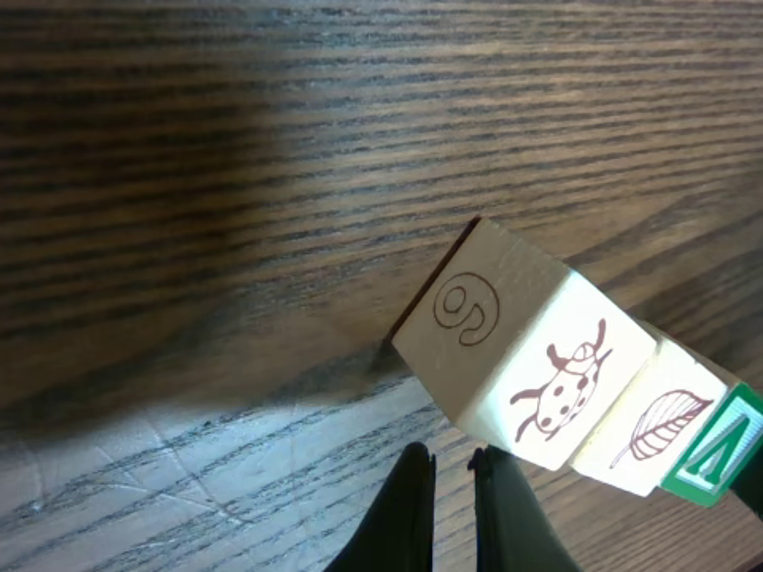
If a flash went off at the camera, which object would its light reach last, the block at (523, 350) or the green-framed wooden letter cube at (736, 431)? The green-framed wooden letter cube
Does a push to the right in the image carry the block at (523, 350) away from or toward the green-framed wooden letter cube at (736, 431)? Toward
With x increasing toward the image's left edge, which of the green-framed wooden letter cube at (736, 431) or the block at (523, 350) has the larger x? The block
